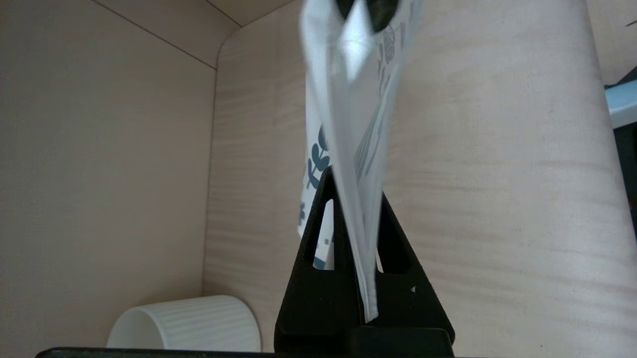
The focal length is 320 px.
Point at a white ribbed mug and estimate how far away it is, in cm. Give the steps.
Location: (202, 323)
Edge pixels: (117, 320), (257, 324)
Size in pixels = √((257 − 117)² + (324 − 320)²) = 140 px
Real size ≈ 11.7 cm
Depth = focal length × real size ÷ size in pixels = 320 × 11.7 ÷ 140 = 26.7 cm
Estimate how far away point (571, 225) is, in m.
0.195
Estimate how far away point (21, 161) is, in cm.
24.7
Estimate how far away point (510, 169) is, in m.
0.217
